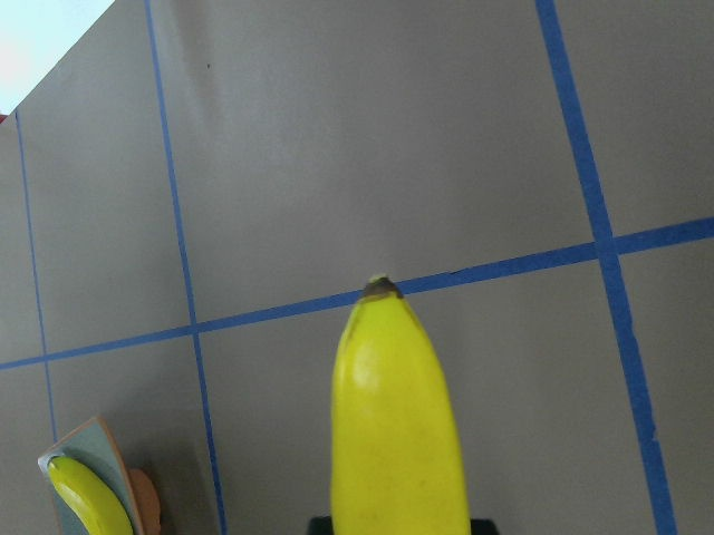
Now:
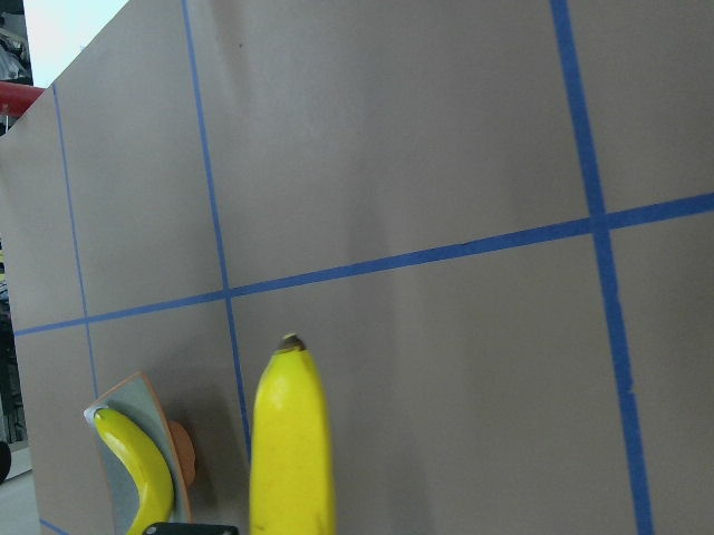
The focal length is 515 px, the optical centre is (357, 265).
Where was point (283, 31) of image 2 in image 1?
[256, 48]
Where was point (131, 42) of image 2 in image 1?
[95, 63]
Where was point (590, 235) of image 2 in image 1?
[597, 261]
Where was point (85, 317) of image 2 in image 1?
[43, 354]
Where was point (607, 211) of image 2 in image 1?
[614, 234]
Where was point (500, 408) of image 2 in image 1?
[499, 456]
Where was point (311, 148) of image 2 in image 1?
[286, 171]
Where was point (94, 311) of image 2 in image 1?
[53, 348]
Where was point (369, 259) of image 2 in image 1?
[350, 290]
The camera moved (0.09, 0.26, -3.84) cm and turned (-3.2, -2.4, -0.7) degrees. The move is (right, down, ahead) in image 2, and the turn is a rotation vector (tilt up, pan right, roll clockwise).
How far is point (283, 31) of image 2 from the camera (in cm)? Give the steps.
In image 1: (256, 48)
Lens distortion: small
Without the rotation = (256, 48) rotated by (3.2, 2.4, 0.7) degrees = (279, 14)
Parallax in y = 14 − 31 = -17 px
Pixels from centre = 14 − 265 = -251 px
Depth = (focal length × move down − pixels from centre × move ahead) ÷ parallax = (515 × 0.26 − (-251) × (-3.84)) ÷ (-17) = (133.9 − 963.84) ÷ (-17) = -829.94 ÷ (-17) = 48.8 cm
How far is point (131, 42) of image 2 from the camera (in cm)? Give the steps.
In image 1: (95, 63)
Lens distortion: small
Without the rotation = (95, 63) rotated by (3.2, 2.4, 0.7) degrees = (118, 30)
Parallax in x = 118 − 131 = -13 px
Pixels from centre = 118 − 357 = -239 px
Depth = (focal length × move right − pixels from centre × move ahead) ÷ parallax = (515 × 0.09 − (-239) × (-3.84)) ÷ (-13) = (46.35 − 917.76) ÷ (-13) = -871.41 ÷ (-13) = 67.0 cm
